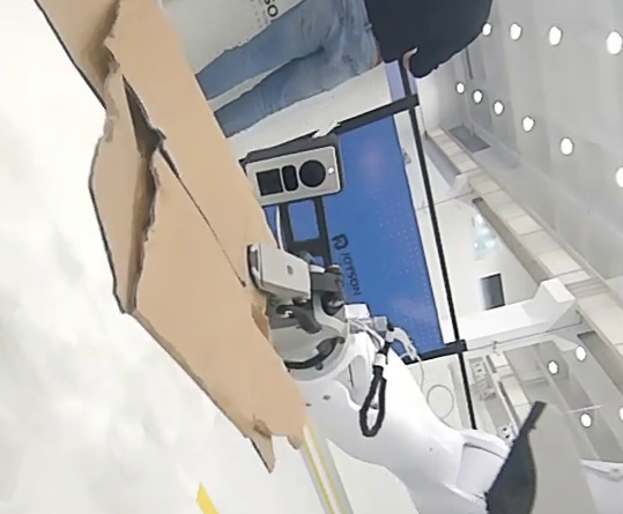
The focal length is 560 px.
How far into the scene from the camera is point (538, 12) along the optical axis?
19.500 feet

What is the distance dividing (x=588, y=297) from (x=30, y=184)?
5.872m

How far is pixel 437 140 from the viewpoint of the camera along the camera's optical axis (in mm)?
7257

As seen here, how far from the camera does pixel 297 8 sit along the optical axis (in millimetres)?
2661

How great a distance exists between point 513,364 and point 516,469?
6291 millimetres

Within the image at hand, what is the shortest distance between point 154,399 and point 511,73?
6.752 m

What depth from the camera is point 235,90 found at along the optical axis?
2841mm

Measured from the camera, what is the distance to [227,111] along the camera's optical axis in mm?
2748

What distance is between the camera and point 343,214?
3307 mm

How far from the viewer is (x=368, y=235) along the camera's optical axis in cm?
334.6

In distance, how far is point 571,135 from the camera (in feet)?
19.331

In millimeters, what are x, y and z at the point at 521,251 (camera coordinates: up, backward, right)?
(37, -6299, 2214)

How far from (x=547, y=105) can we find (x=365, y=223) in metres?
3.678

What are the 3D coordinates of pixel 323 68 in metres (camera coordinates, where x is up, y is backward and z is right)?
(0.800, -2.626, 0.040)

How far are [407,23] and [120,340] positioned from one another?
2.364 metres

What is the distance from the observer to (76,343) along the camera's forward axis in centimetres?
42.8

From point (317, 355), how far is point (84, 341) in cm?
20.1

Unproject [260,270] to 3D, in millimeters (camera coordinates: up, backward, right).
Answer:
(-7, -280, -25)
